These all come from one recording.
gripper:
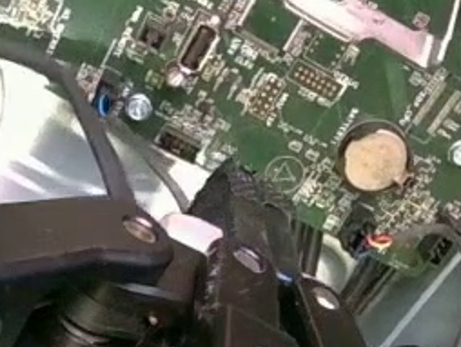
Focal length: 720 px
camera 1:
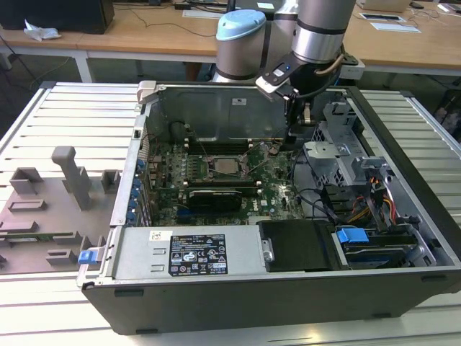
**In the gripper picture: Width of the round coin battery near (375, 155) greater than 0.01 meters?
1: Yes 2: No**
1

